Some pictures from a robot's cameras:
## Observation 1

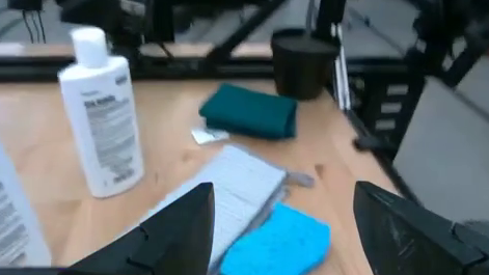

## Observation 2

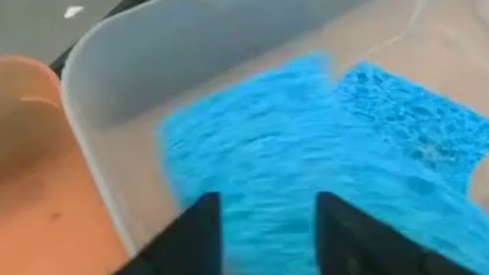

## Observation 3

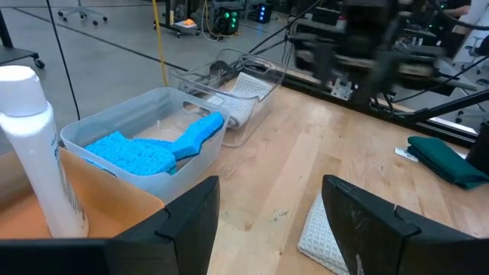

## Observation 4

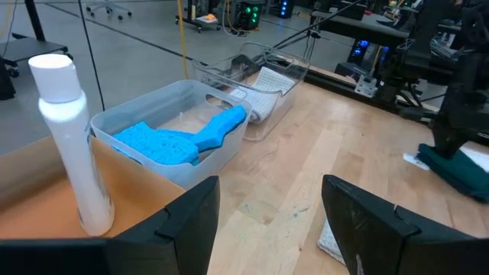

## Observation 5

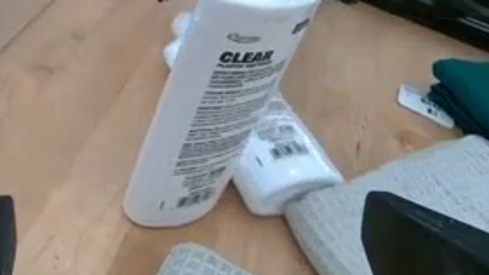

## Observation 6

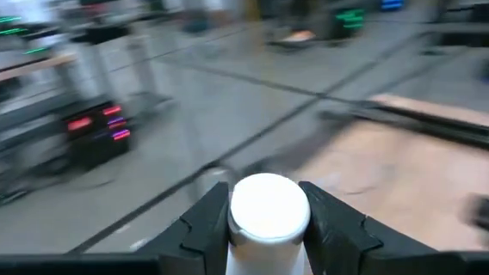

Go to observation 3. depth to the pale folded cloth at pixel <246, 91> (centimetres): 61.9
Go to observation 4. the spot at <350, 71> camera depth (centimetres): 326.3
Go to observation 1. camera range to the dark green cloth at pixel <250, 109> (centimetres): 49.7
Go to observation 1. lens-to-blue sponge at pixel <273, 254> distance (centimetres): 31.3
